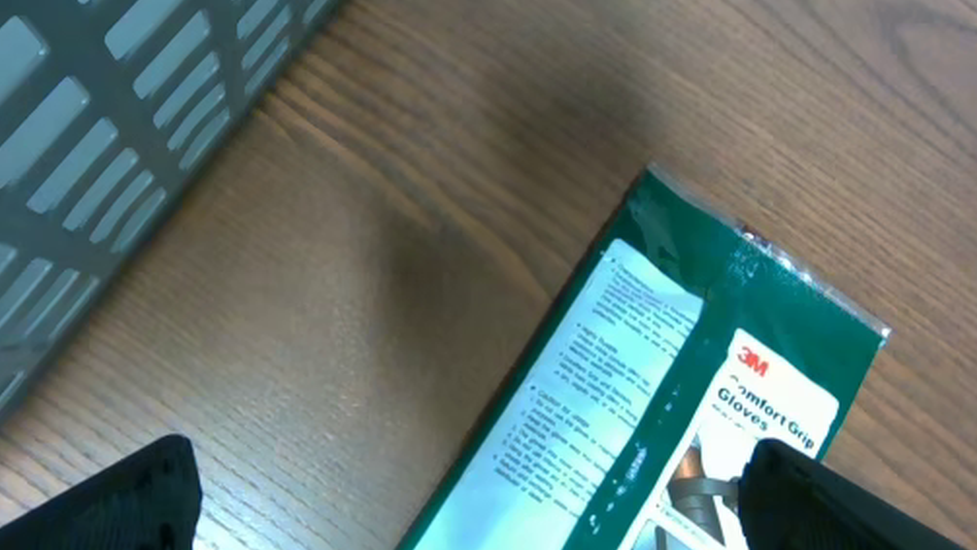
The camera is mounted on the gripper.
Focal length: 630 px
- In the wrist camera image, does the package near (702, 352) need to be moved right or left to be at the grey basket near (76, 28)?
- Left
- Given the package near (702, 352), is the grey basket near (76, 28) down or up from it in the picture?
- Up
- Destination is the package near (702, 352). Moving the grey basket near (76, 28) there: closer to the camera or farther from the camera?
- Farther
